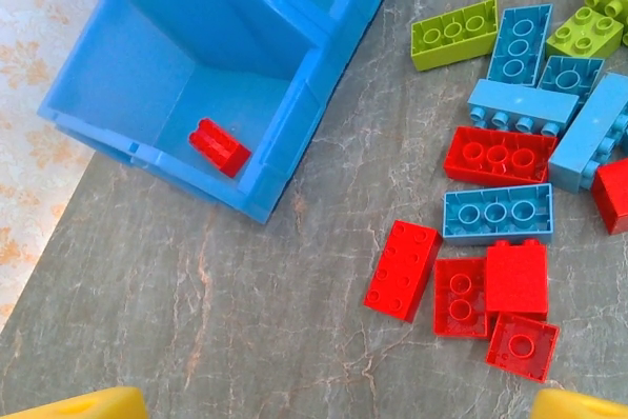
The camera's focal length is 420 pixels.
- Suppose the light blue brick seen at (x=515, y=215) is slid to the right in the camera's view while the gripper stays still. Relative to the gripper, is the light blue brick seen at (x=515, y=215) moving toward it or away from it?
- away from it
- Does the light blue brick seen at (x=515, y=215) appear somewhere other than left of the photo's centre?
- yes
